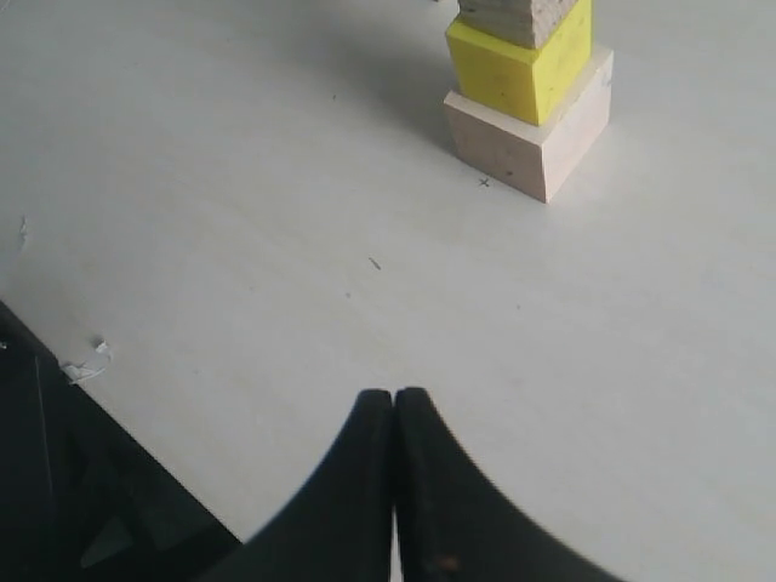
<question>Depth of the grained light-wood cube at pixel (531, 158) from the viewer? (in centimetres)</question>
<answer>Close to 40.1 cm.</answer>
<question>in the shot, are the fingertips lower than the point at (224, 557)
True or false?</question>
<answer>False.</answer>
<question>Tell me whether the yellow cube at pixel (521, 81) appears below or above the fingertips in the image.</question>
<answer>In the image, the yellow cube at pixel (521, 81) is above the fingertips.</answer>
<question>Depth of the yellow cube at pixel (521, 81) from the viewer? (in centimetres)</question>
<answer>Close to 35.1 cm.</answer>
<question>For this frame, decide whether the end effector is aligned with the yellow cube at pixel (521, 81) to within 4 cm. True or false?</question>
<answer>False</answer>
